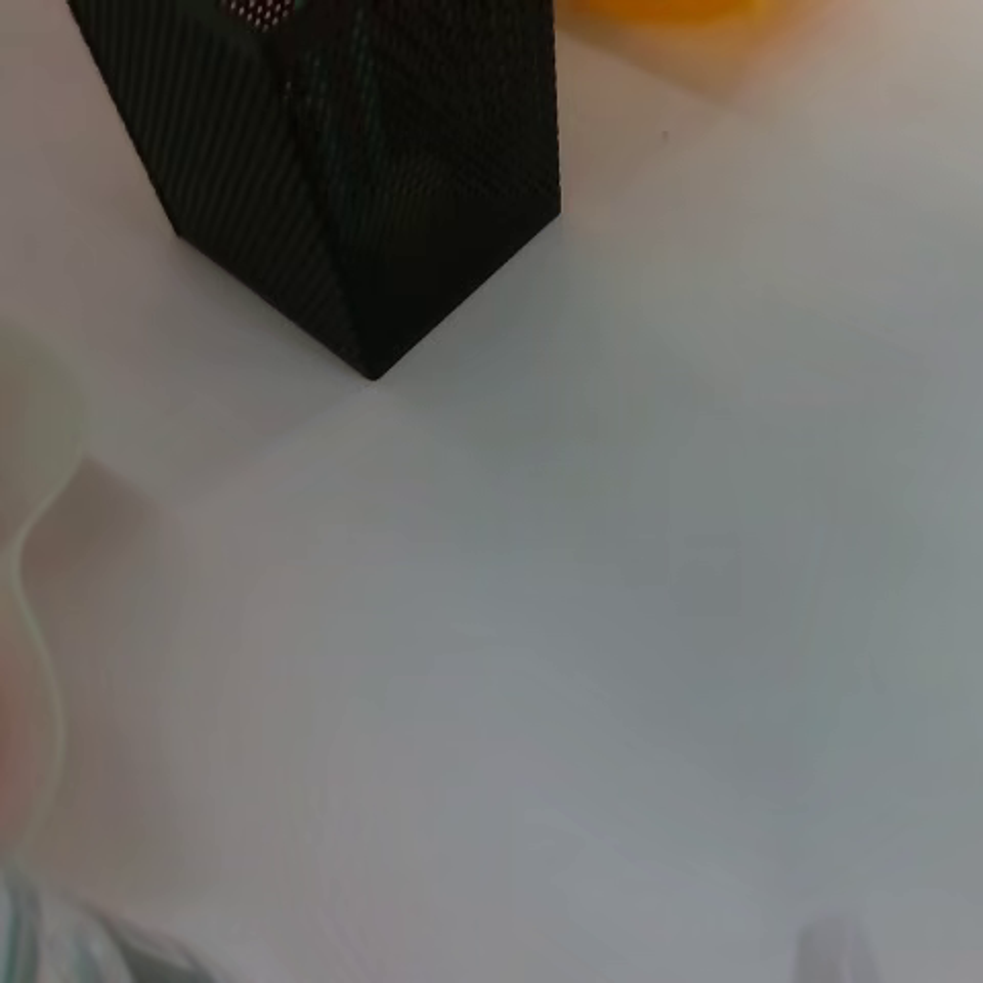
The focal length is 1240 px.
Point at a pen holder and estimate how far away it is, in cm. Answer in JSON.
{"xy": [349, 142], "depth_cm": 23.9}
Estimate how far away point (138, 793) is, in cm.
25.3
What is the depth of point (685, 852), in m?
0.25
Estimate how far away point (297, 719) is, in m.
0.26
